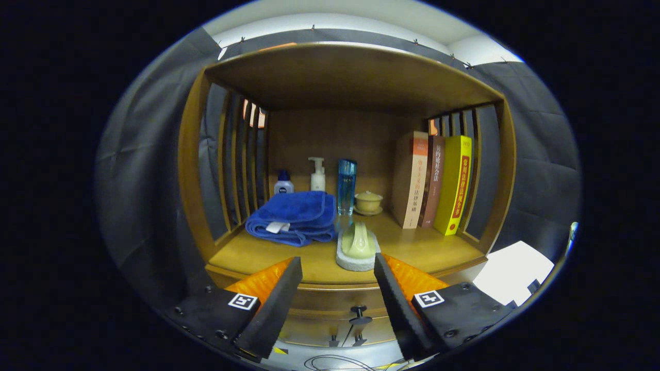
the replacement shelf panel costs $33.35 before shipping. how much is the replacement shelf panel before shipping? it costs $33.35 before shipping.
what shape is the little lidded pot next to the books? it's round, with a small knob on its lid.
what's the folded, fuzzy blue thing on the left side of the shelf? a blue towel
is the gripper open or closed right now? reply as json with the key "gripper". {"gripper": "open"}
Give the depth of the saucer at (375, 213) relative to the camera. Report lengths in inches. Just the number. 18.8
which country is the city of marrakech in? morocco
